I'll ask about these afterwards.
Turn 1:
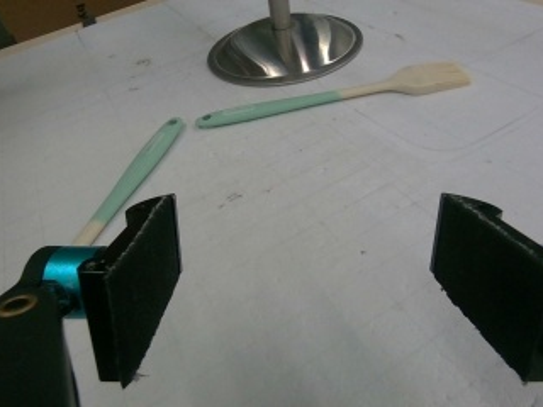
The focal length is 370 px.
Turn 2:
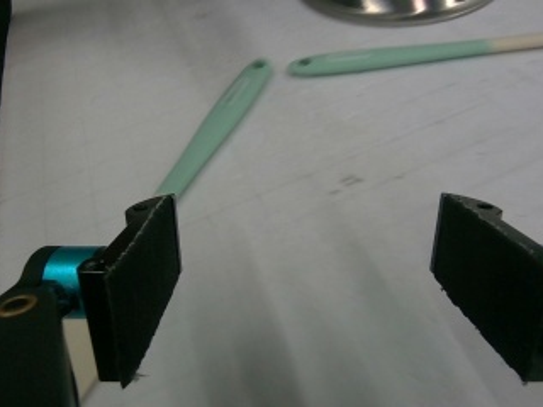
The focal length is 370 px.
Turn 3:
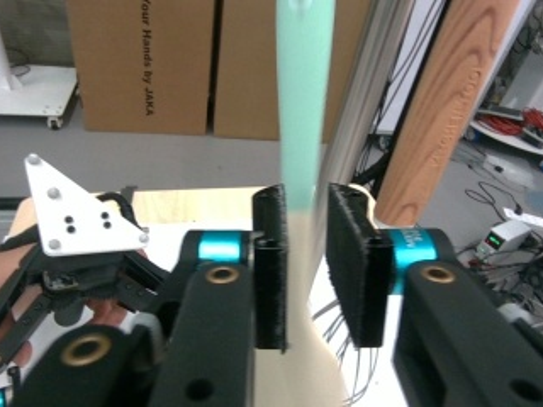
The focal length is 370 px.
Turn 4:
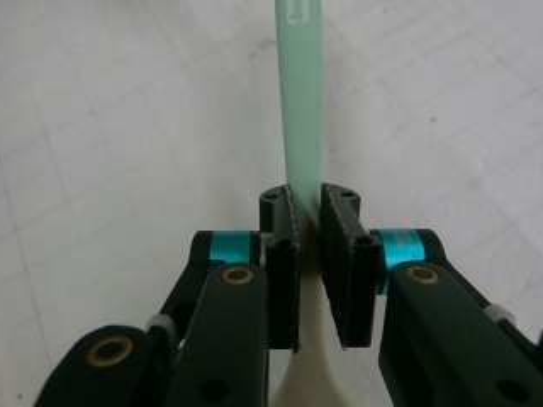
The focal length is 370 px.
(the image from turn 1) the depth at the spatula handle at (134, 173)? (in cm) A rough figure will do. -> 25
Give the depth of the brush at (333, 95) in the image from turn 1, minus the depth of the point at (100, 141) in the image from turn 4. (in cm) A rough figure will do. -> 11
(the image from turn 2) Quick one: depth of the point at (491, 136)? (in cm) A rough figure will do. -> 17
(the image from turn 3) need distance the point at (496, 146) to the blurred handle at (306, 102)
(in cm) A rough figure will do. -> 300
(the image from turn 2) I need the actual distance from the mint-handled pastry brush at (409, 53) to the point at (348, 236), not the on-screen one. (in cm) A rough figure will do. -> 12
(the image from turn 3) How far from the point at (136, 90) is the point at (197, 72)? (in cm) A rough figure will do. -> 32
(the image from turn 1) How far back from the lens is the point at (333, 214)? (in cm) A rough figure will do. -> 20
